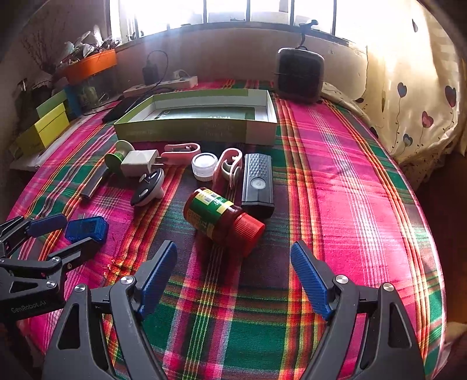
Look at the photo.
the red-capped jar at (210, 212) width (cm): 2.9
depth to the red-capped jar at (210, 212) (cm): 12.2
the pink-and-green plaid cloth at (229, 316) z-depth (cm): 10.1
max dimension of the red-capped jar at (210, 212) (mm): 58
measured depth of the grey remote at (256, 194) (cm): 14.6
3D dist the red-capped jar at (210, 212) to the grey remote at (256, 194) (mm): 44
